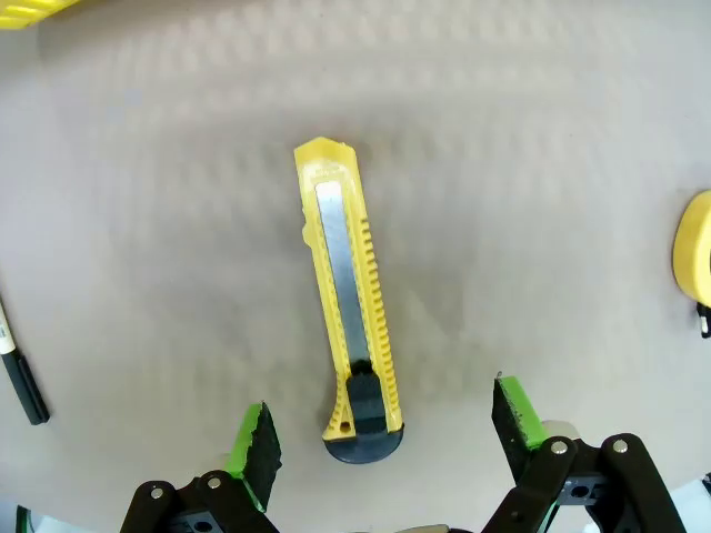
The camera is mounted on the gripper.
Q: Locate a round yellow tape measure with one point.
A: (696,260)
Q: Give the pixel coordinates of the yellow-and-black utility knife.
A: (346,300)
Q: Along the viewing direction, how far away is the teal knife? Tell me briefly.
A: This image doesn't seem to have a teal knife in it.
